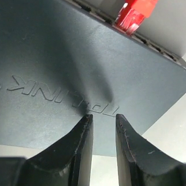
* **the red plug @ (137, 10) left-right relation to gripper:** right
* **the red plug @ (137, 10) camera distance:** 12 cm
